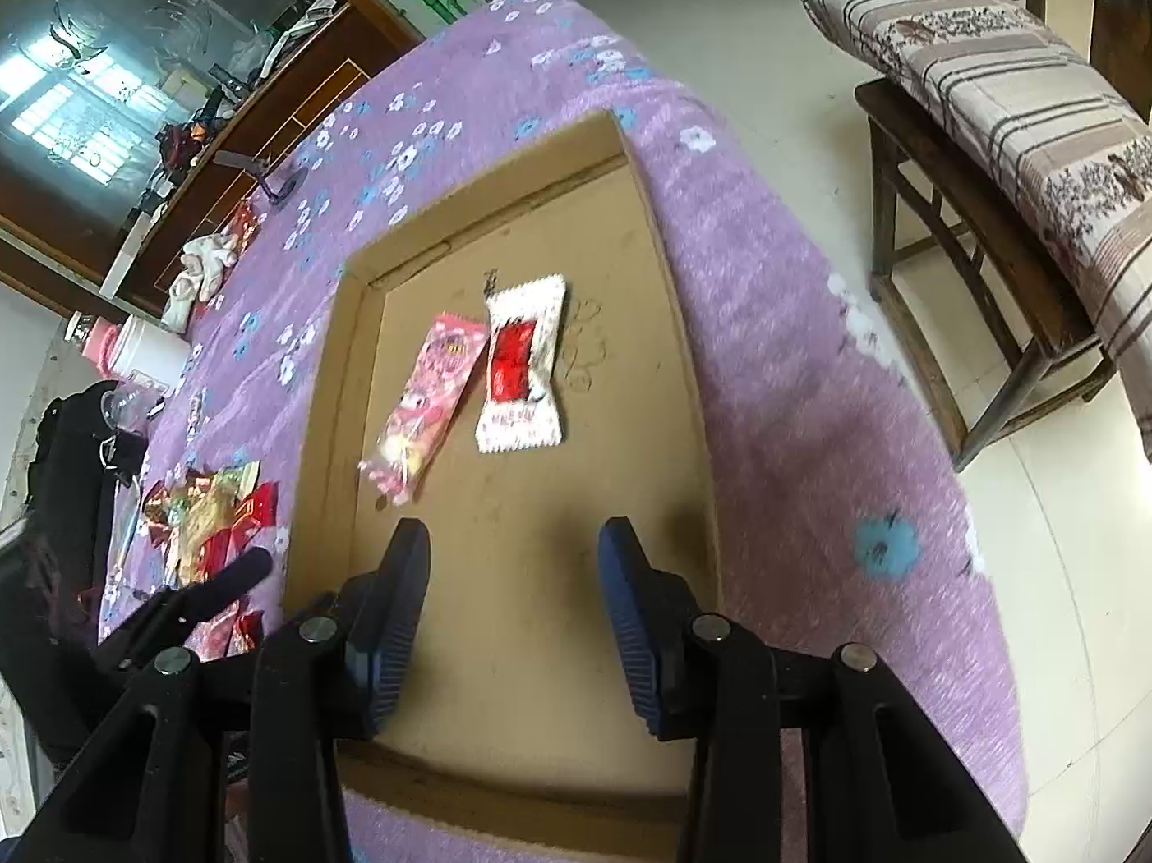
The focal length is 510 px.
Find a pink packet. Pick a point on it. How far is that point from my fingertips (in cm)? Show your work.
Where the fingertips would meet: at (518, 537), depth ≈ 12.9 cm
Pink packet: at (411, 437), depth ≈ 23.8 cm
Ahead = object depth − fingertip depth = 23.8 − 12.9 = 10.9 cm
Right of the fingertips ≈ -5.0 cm
Down from the fingertips ≈ -1.8 cm
Total distance = √(ahead² + right² + down²) = √(10.9² + (-5.0)² + (-1.8)²) = 12.1 cm
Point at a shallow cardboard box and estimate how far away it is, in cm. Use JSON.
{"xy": [516, 734], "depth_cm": 16.5}
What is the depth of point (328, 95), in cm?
104.0
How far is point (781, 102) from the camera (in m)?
1.076
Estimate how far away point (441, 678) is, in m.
0.195
